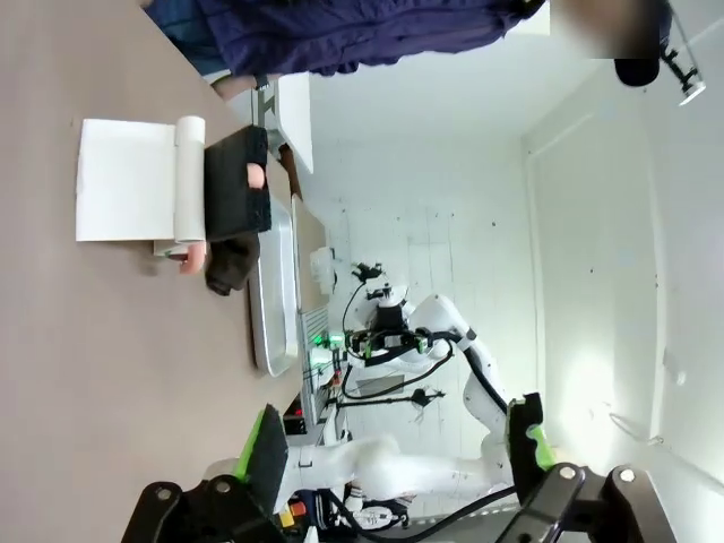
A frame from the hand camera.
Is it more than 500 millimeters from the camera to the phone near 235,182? No
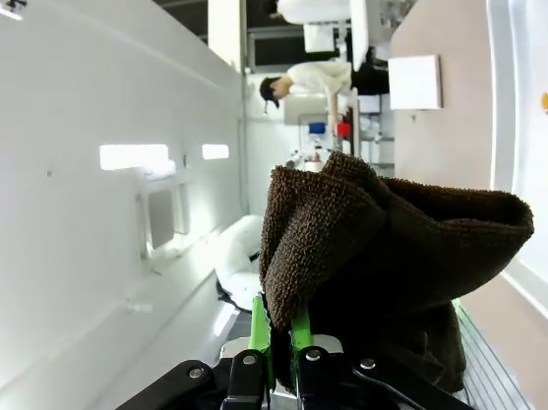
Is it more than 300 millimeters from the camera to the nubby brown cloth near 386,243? No
